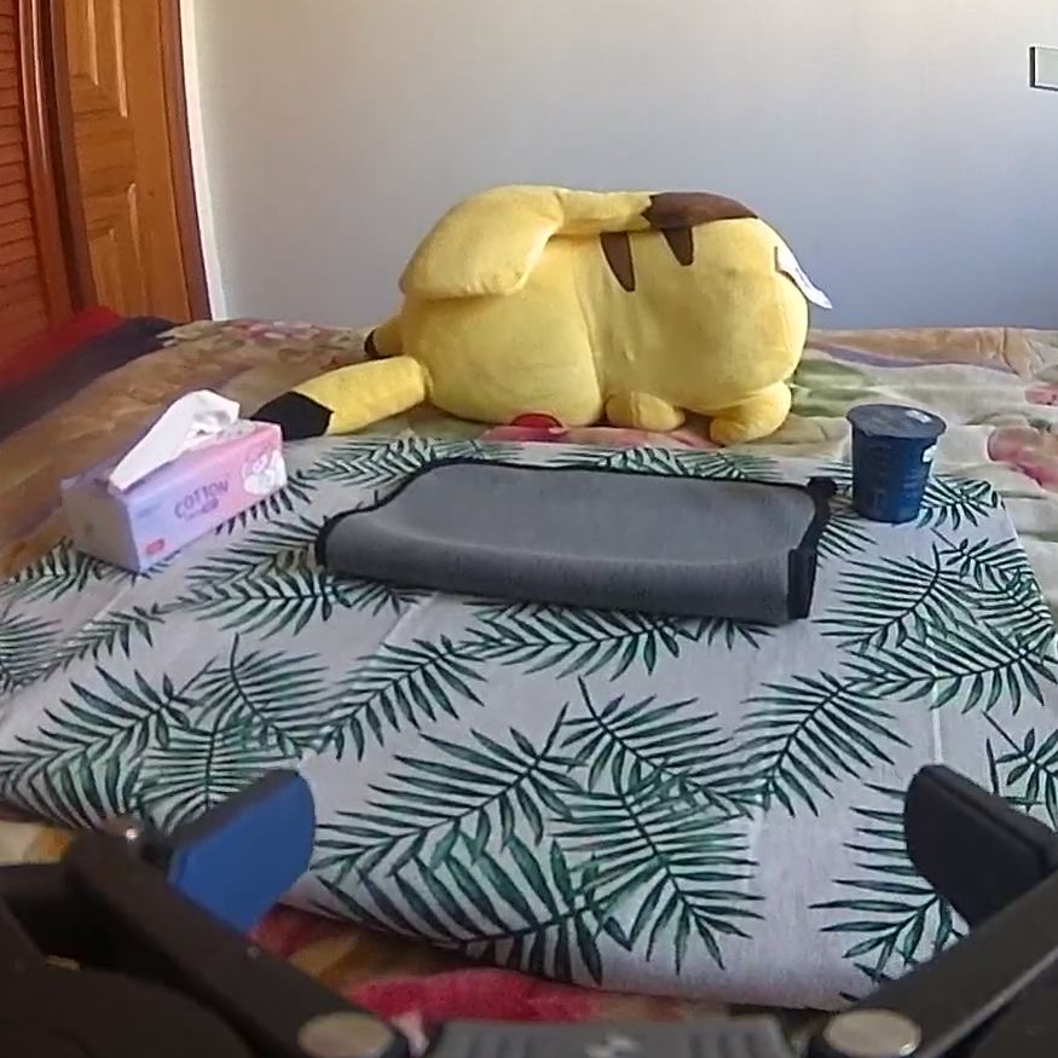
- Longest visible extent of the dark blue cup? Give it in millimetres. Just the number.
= 80
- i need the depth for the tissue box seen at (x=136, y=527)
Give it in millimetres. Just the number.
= 524
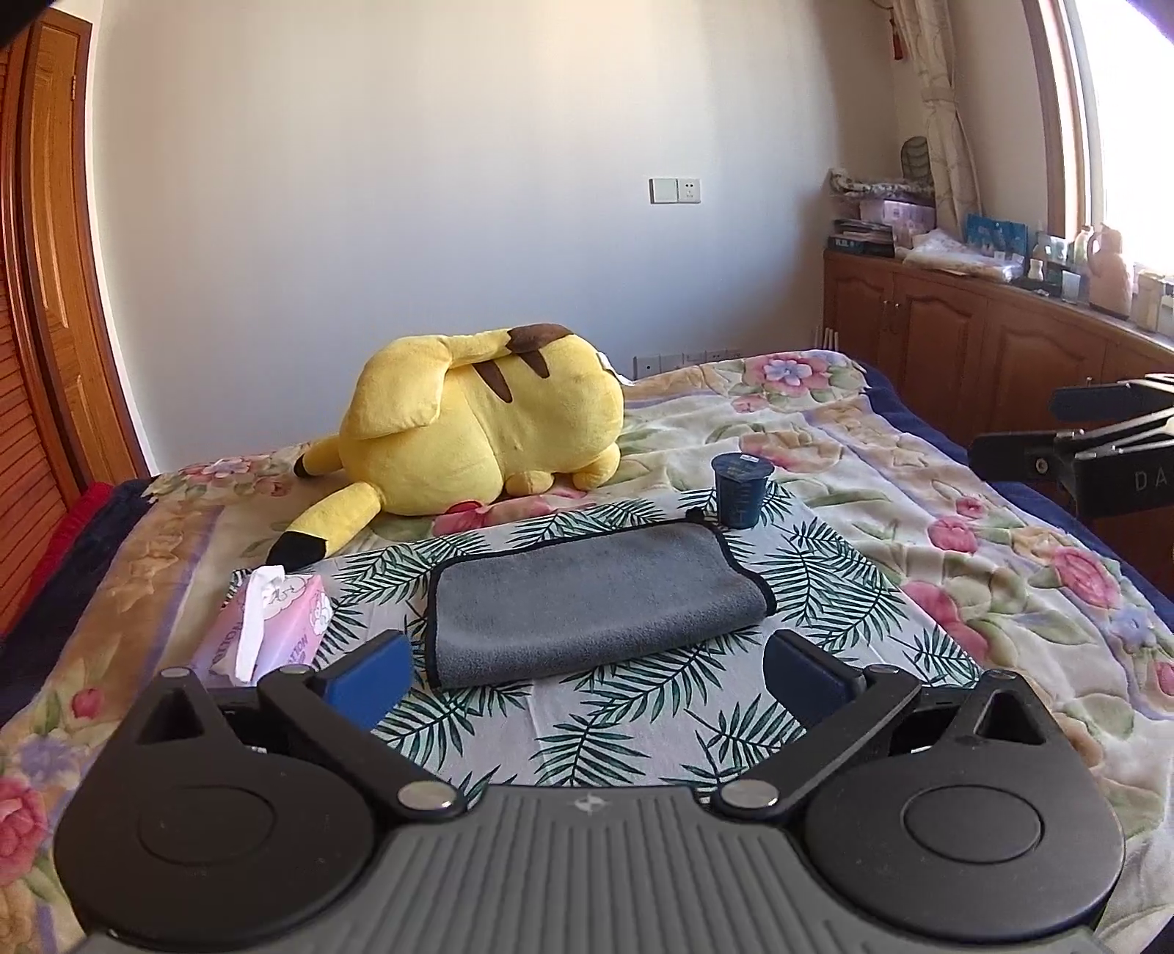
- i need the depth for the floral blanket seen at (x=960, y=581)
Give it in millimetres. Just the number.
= 494
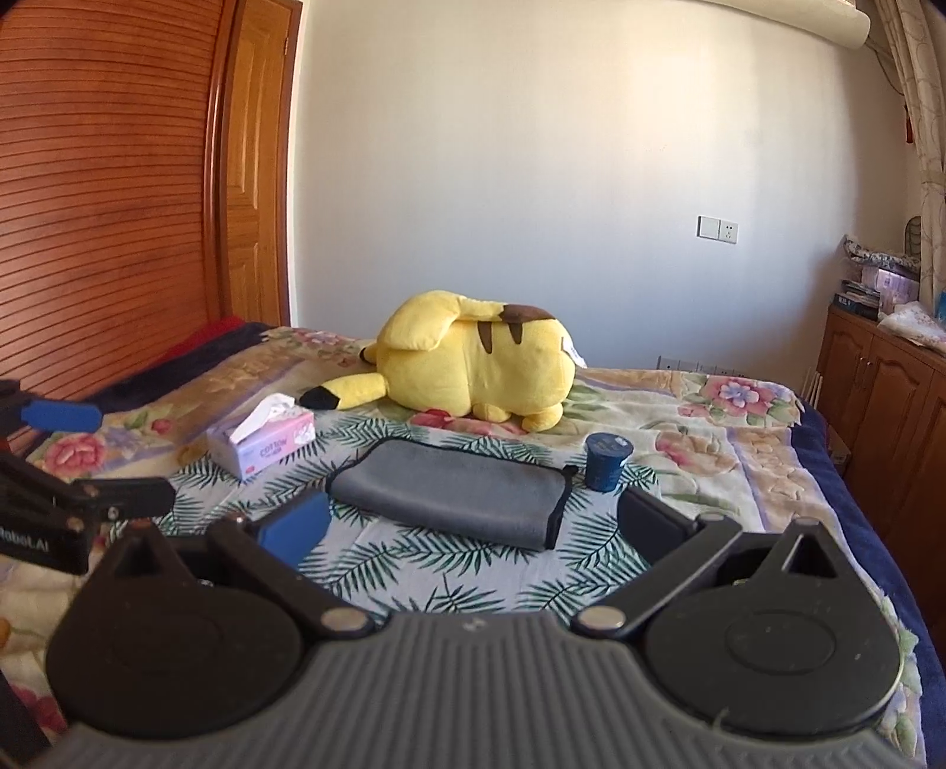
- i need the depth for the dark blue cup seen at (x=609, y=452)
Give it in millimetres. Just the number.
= 566
